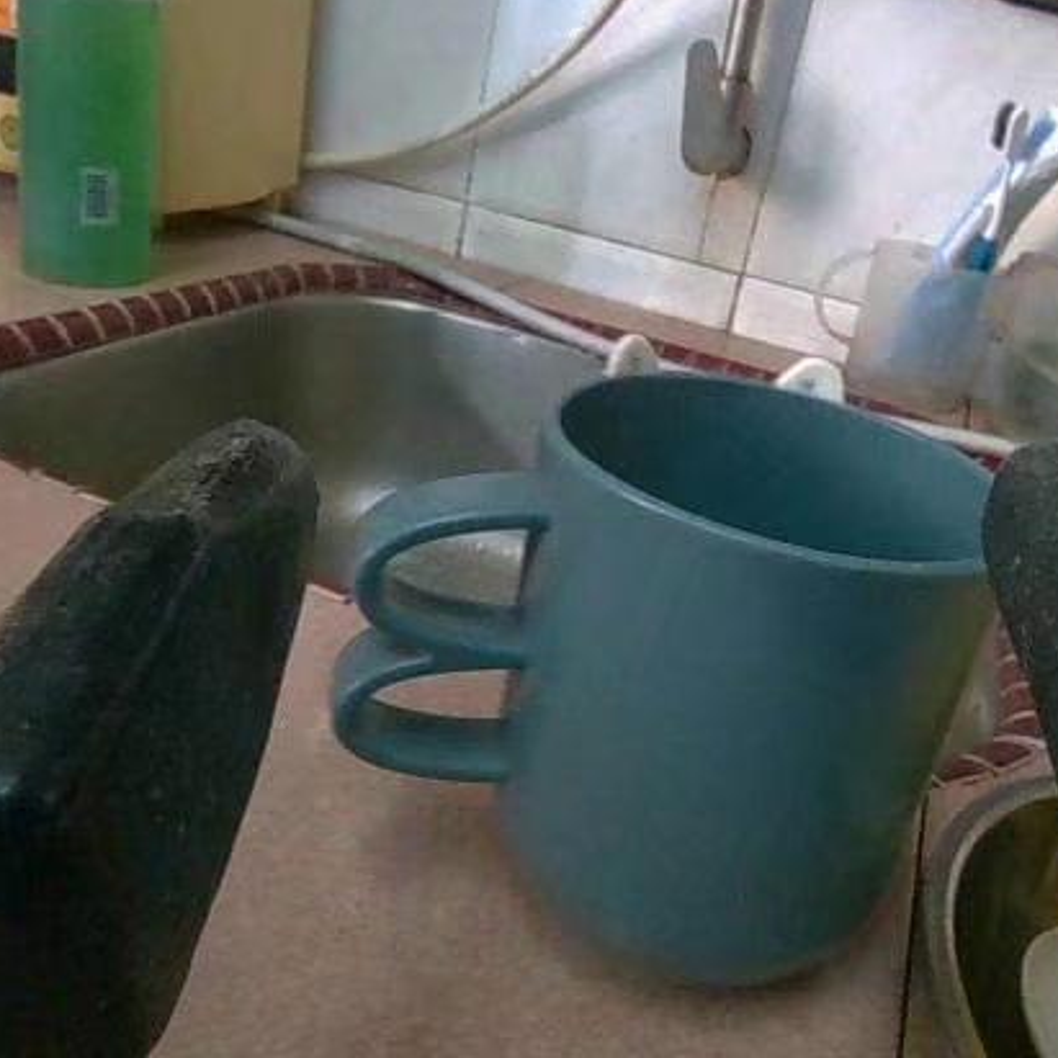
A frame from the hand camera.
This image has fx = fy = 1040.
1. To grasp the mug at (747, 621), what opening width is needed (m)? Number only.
0.100
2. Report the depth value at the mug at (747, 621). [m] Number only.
0.151
